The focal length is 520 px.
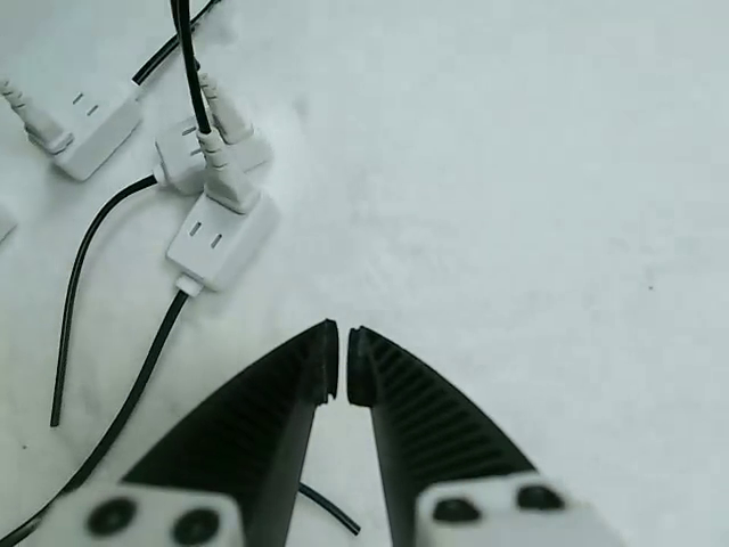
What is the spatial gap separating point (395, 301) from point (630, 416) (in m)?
0.10

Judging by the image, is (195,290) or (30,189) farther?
(30,189)

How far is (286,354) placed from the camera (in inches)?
4.78

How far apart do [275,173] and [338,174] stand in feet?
0.10

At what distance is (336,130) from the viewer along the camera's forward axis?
0.825 ft

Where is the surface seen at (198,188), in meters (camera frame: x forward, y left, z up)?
(0.246, 0.076, 0.038)

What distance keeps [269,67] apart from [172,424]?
0.18 metres

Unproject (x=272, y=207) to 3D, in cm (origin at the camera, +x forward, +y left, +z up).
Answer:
(23.6, 3.9, 2.7)

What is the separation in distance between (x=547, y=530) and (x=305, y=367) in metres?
0.06

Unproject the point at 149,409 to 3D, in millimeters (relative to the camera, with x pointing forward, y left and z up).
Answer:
(230, 92, -63)

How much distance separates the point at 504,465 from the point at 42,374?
0.761 ft

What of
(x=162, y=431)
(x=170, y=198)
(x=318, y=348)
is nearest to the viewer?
(x=318, y=348)

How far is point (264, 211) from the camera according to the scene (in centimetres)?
23.1

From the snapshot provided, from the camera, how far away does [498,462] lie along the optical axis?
3.43 inches

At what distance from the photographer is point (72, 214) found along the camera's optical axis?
0.26 metres

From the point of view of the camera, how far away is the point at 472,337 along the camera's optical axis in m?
0.21

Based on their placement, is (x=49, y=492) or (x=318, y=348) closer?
(x=318, y=348)

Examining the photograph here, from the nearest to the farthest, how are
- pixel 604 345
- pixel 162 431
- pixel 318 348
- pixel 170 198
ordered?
pixel 318 348
pixel 604 345
pixel 162 431
pixel 170 198

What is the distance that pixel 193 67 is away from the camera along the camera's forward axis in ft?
0.60

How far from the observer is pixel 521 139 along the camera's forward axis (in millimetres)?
234

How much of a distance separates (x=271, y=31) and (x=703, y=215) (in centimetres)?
22.2

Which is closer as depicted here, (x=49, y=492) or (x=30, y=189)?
(x=49, y=492)

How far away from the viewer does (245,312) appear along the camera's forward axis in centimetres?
23.4
